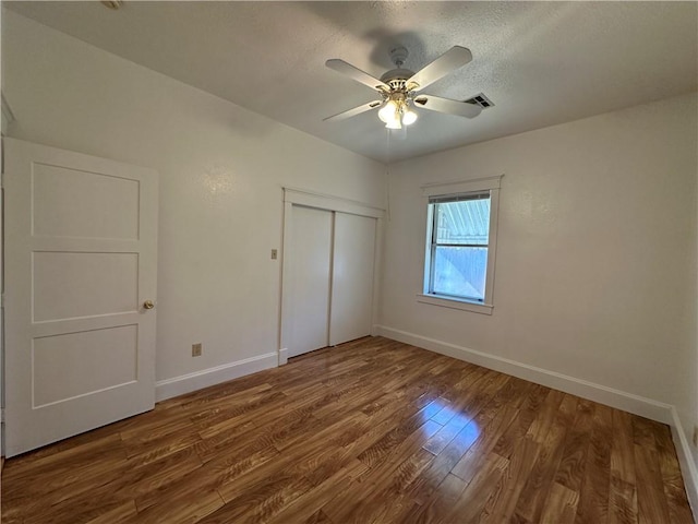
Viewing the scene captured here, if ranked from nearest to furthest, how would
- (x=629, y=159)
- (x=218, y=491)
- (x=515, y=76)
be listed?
(x=218, y=491), (x=515, y=76), (x=629, y=159)

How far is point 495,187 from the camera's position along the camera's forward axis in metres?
3.38

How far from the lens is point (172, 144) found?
2459 millimetres

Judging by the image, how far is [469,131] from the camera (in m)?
3.20

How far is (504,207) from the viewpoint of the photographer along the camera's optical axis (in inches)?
131

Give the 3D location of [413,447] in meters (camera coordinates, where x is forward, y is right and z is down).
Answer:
(2.03, 0.46, 1.30)

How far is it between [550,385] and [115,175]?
4.33 metres

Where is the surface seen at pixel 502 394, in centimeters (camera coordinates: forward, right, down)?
(281, 150, 129)

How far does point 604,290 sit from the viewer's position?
271 cm

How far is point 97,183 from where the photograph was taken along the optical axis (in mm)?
2016

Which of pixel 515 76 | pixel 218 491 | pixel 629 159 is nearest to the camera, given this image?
pixel 218 491

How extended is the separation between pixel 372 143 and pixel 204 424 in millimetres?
3413

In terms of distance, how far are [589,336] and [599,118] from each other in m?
2.08

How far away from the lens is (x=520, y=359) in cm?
321

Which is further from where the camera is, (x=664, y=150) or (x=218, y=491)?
(x=664, y=150)

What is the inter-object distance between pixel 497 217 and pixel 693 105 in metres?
1.65

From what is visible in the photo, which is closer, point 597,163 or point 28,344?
point 28,344

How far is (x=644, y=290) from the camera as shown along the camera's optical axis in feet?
8.29

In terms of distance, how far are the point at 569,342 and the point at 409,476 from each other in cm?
224

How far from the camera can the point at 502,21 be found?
1682mm

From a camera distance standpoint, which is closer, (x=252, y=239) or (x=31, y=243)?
(x=31, y=243)

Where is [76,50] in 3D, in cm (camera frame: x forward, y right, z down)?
(201, -190, -147)

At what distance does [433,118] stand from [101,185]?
289cm
